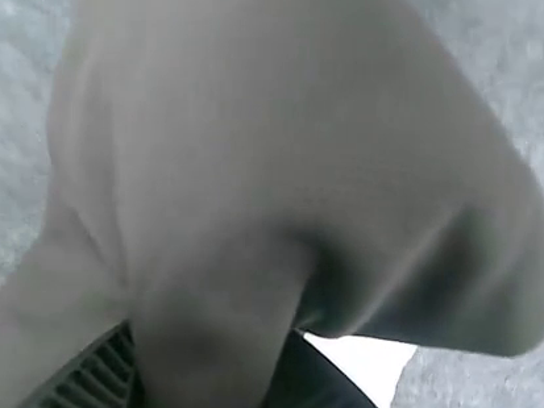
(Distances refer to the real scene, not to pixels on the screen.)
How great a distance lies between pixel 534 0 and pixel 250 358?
0.26 meters

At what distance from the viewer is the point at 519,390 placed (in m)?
0.32

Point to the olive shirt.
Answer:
[298,162]

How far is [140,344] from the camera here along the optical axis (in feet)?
0.37

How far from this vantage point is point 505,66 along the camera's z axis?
29.3 centimetres

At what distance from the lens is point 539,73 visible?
0.30m

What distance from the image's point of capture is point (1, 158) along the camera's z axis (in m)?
0.24

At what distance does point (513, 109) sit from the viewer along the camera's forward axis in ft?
0.97

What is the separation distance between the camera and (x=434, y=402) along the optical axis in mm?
308

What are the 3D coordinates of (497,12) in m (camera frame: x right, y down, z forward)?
(0.105, -0.089, 0.288)

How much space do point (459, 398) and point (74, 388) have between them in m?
0.26

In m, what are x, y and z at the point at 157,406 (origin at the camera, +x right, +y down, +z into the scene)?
(-0.023, 0.040, 0.115)

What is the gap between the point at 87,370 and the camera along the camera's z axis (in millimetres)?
104
